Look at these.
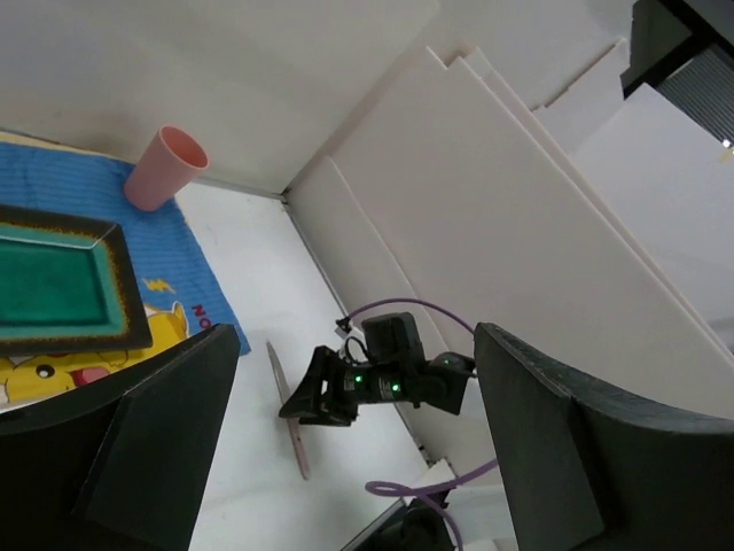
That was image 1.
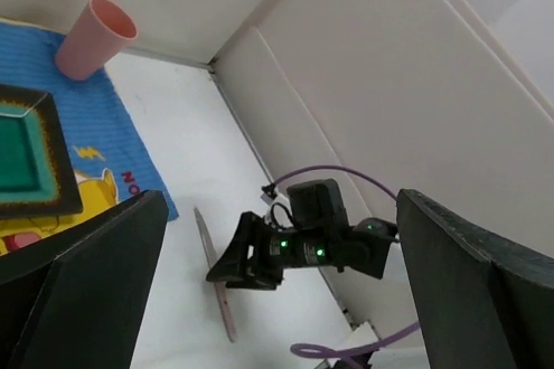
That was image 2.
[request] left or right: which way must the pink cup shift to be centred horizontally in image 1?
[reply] Right.
